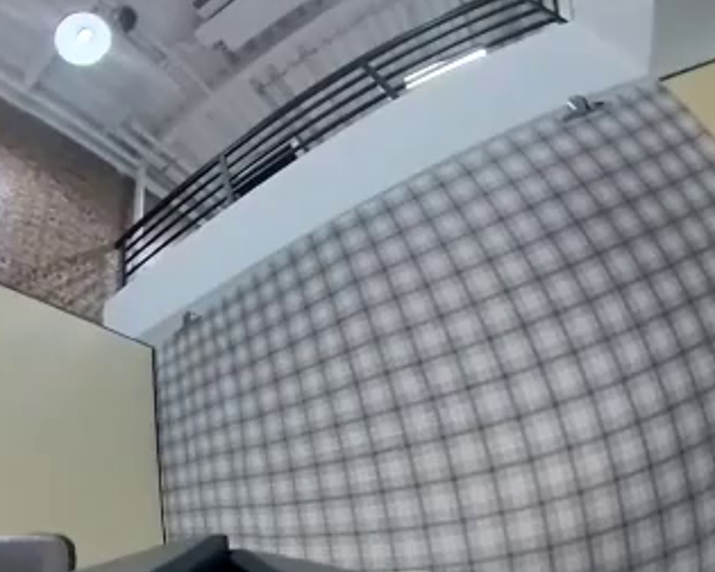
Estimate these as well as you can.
Which one's further back, the spot at pixel (362, 144) or the spot at pixel (464, 568)?
spot at pixel (362, 144)

Which one's further back, the spot at pixel (116, 105) or the spot at pixel (432, 87)?
spot at pixel (116, 105)

Which one's further back, the spot at pixel (184, 171) or the spot at pixel (527, 373)?
spot at pixel (184, 171)

Measure how far the spot at pixel (116, 105) and the spot at pixel (432, 87) are from each other. (Unit: m) Round it. Number only.
3.2

